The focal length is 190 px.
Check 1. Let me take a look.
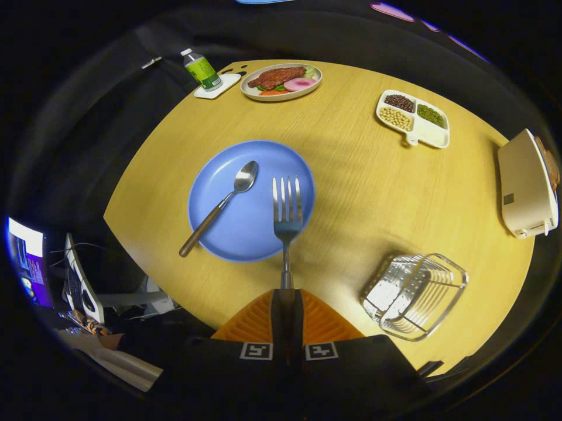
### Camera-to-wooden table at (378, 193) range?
25.6 cm

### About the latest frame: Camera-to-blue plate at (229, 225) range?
28.6 cm

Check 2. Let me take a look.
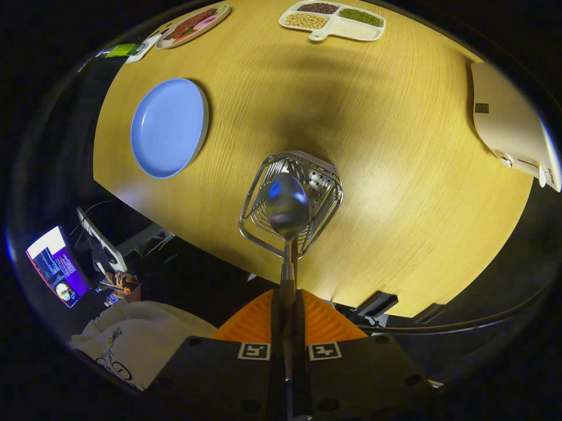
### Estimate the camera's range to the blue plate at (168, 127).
26.9 cm

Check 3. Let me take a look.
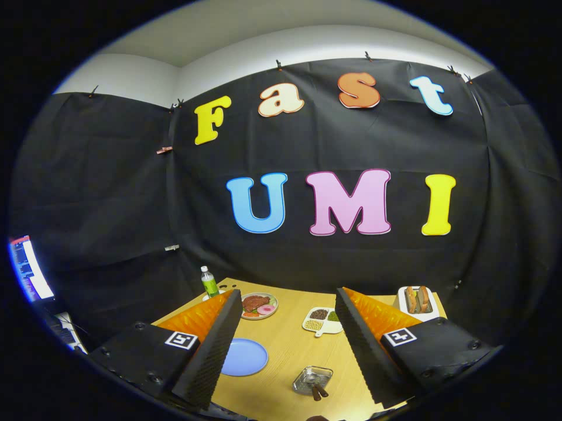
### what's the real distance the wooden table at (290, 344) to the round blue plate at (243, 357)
16.7 cm

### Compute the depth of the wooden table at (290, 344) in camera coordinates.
48.8 cm

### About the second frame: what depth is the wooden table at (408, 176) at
20.5 cm

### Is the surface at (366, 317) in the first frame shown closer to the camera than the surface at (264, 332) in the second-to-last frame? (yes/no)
no

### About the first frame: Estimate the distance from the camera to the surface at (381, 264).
22.6 cm

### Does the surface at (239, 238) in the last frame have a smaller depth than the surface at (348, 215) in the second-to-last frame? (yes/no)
no

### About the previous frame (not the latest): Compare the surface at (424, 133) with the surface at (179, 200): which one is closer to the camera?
the surface at (424, 133)

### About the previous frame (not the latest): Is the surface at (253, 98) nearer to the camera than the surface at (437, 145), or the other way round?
the surface at (437, 145)

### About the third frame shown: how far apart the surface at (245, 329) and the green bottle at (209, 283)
31.0 cm

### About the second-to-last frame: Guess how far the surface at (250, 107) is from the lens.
23.1 cm

